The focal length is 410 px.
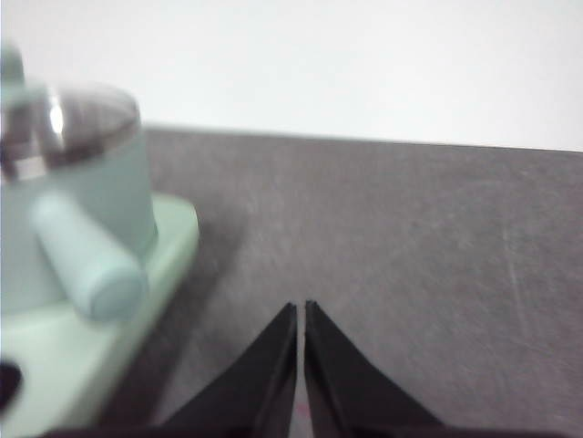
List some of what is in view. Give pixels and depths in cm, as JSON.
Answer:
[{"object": "steamer", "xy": [73, 200], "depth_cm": 22.8}]

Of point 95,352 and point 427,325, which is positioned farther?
point 427,325

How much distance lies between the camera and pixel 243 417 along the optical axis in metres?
0.07

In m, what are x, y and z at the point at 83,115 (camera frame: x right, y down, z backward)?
(-0.163, -0.077, -0.313)

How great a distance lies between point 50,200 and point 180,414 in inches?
7.57

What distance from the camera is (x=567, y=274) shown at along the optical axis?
0.38 metres

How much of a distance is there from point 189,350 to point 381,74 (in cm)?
53.0

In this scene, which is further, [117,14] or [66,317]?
[117,14]

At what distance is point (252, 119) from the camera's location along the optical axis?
731mm

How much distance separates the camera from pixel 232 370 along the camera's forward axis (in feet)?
0.27

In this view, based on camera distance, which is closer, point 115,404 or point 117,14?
point 115,404

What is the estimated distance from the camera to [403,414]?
0.07 meters

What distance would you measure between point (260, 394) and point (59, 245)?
165 millimetres

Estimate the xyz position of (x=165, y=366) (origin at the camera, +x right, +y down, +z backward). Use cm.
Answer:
(-9.1, 10.2, -28.2)

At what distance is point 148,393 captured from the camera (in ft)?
0.86

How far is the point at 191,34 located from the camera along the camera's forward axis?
2.221 feet

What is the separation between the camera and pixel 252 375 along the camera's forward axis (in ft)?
0.27

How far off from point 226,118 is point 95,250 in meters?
0.58
